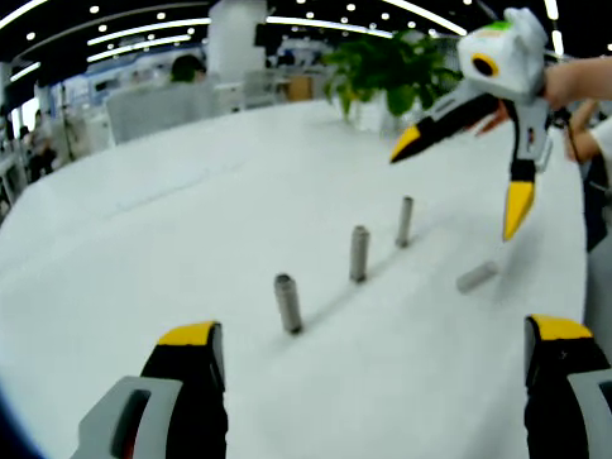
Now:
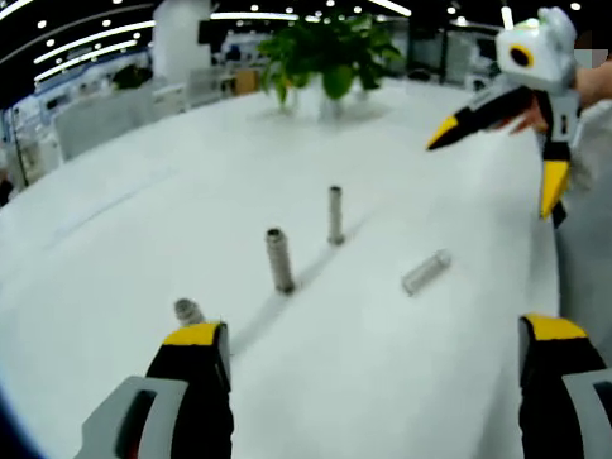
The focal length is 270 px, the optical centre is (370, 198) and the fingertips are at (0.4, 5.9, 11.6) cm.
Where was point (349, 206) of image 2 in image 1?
[419, 214]
